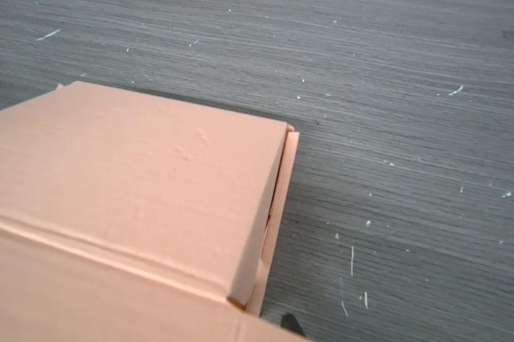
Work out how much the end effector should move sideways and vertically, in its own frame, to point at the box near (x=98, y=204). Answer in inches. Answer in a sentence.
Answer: To line the gripper up with the box near (x=98, y=204) in its own frame, it should move 2.3 inches left and 1.4 inches up.
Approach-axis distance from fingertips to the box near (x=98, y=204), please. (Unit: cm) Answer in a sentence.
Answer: The gripper's remaining advance to be level with the box near (x=98, y=204) is 2.5 centimetres.
